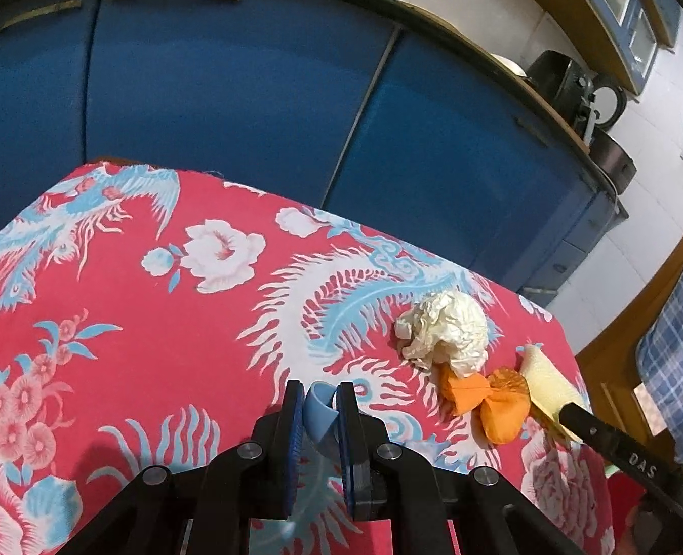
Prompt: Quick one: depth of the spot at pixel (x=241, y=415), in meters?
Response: 0.129 meters

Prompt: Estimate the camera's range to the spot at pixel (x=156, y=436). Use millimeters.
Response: 105 millimeters

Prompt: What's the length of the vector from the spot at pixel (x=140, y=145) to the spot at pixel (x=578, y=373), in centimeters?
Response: 60.2 centimeters

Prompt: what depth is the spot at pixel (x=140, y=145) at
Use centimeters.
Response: 32.7 centimeters

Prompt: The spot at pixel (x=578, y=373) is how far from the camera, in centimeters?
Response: 26.1 centimeters

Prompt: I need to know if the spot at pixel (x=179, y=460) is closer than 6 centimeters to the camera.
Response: nope

